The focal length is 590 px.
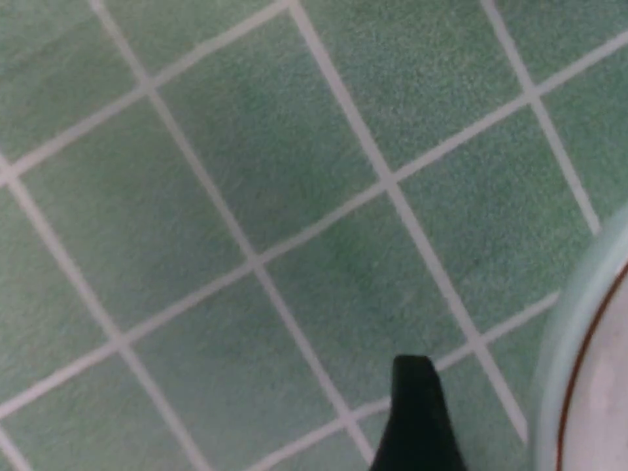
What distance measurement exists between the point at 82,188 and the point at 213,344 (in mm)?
50

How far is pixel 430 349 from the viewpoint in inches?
6.03

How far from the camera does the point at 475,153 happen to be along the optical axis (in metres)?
0.14

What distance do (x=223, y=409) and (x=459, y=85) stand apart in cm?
10.1

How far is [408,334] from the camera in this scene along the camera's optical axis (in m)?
0.15

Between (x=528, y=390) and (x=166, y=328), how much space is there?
0.315 ft

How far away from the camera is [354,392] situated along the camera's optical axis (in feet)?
0.51

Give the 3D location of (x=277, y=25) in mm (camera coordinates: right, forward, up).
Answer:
(-9, 139, 49)

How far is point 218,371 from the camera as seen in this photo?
0.15m

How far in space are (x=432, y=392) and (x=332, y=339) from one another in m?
0.05

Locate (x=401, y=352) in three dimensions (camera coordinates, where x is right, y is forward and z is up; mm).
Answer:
(23, 153, -30)

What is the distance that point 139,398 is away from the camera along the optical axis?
15.5 centimetres

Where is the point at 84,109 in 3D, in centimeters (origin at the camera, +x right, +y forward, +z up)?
(-5.4, 14.2, 3.0)

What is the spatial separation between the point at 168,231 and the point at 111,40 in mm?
46

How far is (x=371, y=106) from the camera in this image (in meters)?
0.14

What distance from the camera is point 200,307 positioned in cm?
15.1

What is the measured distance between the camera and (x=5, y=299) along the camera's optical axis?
15.0cm
